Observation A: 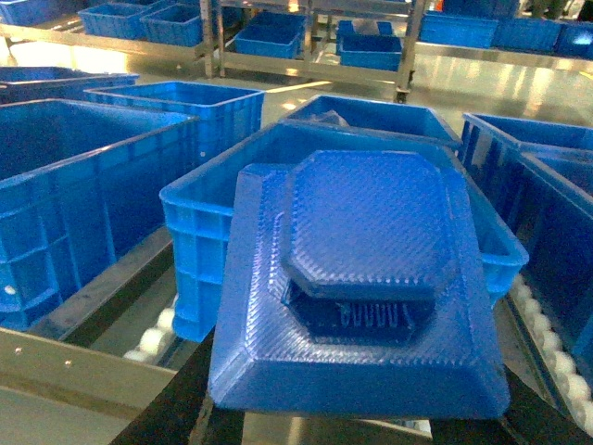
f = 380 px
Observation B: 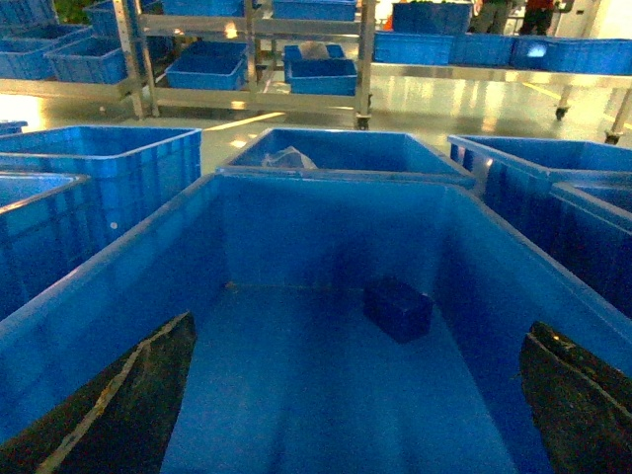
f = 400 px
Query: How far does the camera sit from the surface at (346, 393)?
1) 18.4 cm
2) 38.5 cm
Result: 2)
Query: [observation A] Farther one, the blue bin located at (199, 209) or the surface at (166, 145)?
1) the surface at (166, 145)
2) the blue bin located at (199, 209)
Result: 1)
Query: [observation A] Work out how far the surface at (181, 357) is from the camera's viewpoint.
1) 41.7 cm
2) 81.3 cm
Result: 1)
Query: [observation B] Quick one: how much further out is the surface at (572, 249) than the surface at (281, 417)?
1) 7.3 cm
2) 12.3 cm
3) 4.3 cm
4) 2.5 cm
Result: 2)
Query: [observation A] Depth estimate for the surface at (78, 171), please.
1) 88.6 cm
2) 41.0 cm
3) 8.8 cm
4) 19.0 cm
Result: 2)
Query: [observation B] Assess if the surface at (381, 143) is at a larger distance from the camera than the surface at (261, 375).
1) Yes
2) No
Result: 1)
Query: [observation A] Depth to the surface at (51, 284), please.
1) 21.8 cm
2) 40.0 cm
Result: 2)
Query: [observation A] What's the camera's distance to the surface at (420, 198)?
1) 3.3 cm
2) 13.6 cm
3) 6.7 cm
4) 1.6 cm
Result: 3)
